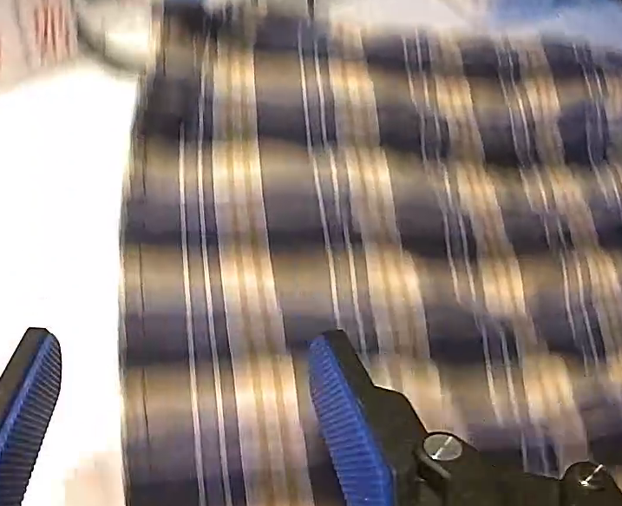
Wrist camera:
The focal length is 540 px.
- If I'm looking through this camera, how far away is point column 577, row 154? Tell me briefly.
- Approximately 229 millimetres.
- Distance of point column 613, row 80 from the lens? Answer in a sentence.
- It's roughly 240 millimetres from the lens.
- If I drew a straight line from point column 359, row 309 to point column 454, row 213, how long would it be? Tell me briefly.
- ~58 millimetres
